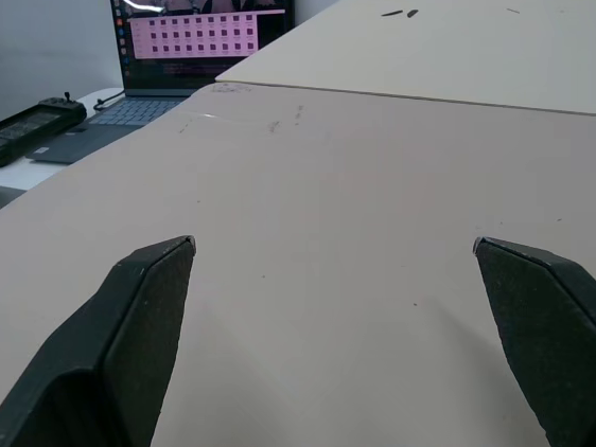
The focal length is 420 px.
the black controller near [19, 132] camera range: 60.6 centimeters.
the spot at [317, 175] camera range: 20.3 centimeters.
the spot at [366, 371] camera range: 11.4 centimeters.
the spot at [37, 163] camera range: 57.9 centimeters.
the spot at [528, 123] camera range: 23.8 centimeters.
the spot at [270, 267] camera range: 15.0 centimeters.
